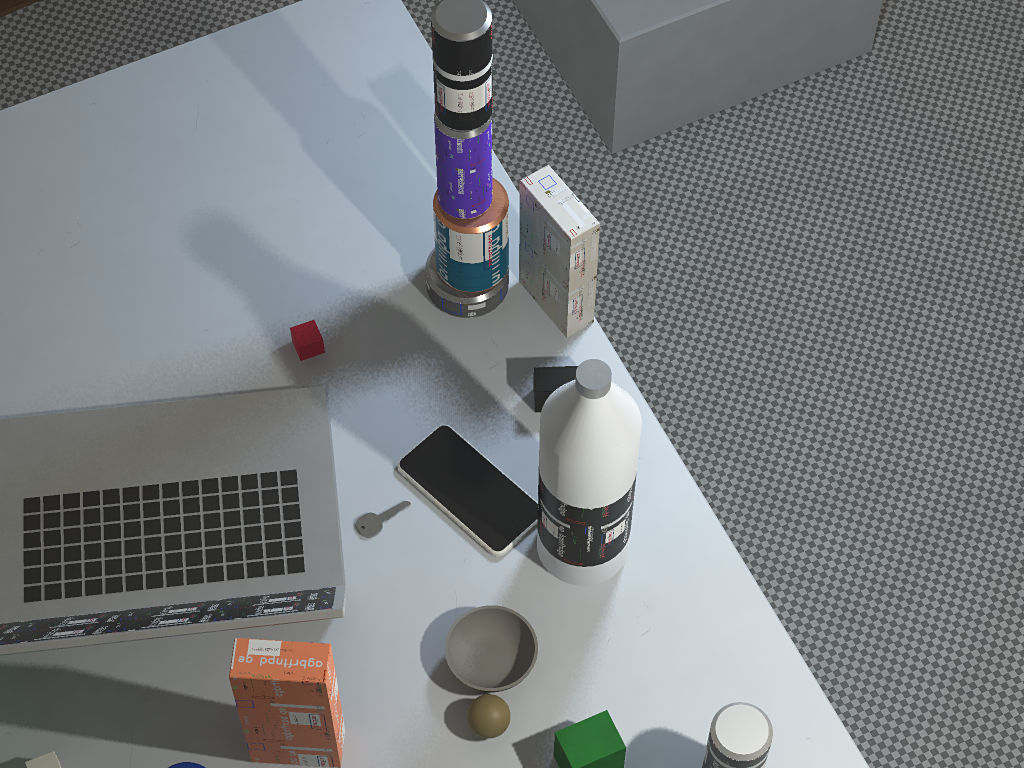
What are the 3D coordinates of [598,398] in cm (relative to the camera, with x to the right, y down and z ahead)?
(7.2, 1.2, 181.9)

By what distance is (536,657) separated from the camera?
1.986m

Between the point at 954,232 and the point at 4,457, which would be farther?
the point at 954,232

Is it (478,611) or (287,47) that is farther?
(287,47)

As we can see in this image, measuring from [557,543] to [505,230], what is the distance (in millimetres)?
327

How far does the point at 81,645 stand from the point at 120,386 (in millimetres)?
411

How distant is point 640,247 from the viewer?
10.193ft

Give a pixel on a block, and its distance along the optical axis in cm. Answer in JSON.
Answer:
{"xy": [307, 340], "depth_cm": 216.7}

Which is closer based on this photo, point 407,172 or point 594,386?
point 594,386

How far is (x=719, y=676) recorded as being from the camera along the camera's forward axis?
2008 mm

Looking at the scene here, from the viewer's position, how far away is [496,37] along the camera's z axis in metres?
3.309

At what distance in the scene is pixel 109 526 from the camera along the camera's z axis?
6.802 ft

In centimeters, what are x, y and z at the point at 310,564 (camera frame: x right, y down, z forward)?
(-19.1, 17.1, 205.4)

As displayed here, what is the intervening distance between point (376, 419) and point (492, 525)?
0.553 feet

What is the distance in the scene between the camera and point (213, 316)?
7.261 ft

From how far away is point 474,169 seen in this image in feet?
6.659

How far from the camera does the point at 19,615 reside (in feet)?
6.646

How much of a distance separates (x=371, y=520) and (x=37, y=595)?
0.321m

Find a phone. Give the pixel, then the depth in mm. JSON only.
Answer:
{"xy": [470, 490], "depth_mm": 2100}
